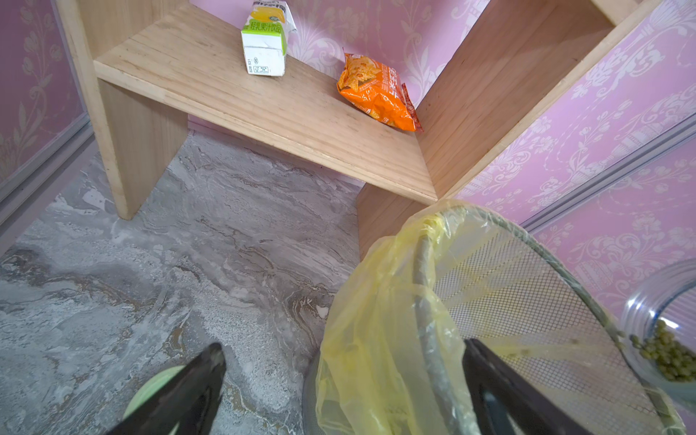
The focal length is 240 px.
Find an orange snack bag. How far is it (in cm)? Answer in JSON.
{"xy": [371, 86], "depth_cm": 34.1}
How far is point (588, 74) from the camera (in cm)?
50.1
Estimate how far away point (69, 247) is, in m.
0.296
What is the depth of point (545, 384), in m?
0.246
